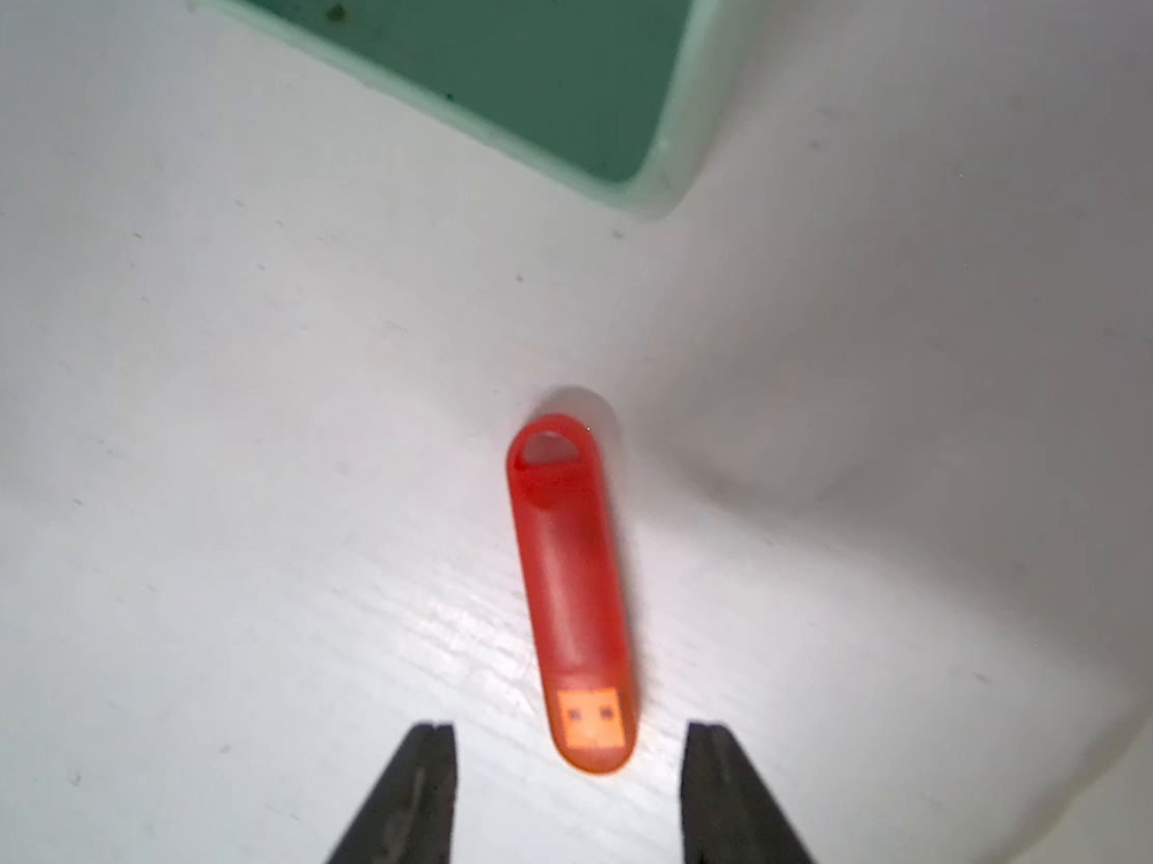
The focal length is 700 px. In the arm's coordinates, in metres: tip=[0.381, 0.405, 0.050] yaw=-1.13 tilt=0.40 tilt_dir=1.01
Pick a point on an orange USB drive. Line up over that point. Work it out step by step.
Orange USB drive: pixel (551, 457)
Going straight down, the gripper lands at: (592, 646)
Error right in the image ≈ -0.009 m
Error up in the image ≈ 0.031 m
Image right, in the arm's axes = (cos(yaw), sin(yaw)) = (cos(-1.13), sin(-1.13)) = (0.427, -0.904)
Image up, in the arm's axes = (-sin(yaw), cos(yaw)) = (0.904, 0.427)
Move = error right · image right + error up · image up = -0.009 · (0.427, -0.904) + 0.031 · (0.904, 0.427) = (0.024, 0.021) m
Target = tip + move = (0.381, 0.405) + (0.024, 0.021) = (0.405, 0.426) m
Distance to move = √(0.024² + 0.021²) = 0.032 m
Lined up to begin with (within 0.02 m)? 0.032 ≥ 0.02, so no
